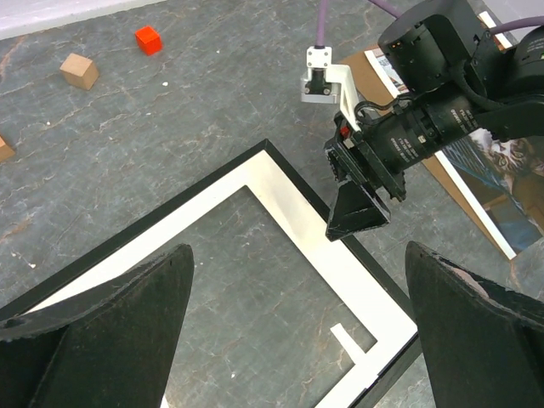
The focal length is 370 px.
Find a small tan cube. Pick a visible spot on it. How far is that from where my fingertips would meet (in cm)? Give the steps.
Where the fingertips would meet: pixel (297, 251), depth: about 14.9 cm
Small tan cube: pixel (80, 71), depth: about 47.1 cm
Ahead = object depth - fingertip depth = 47.1 - 14.9 = 32.2 cm
Right of the fingertips: about -28.5 cm
Down from the fingertips: about -19.1 cm
Straight-line distance = sqrt(ahead^2 + right^2 + down^2) = sqrt(32.2^2 + (-28.5)^2 + (-19.1)^2) = 47.1 cm
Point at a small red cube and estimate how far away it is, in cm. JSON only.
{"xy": [147, 36], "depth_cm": 51.7}
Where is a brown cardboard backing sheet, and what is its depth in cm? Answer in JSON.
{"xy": [370, 87], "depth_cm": 58.8}
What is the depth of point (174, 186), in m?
0.471
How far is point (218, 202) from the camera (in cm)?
47.4
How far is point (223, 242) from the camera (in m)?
0.457
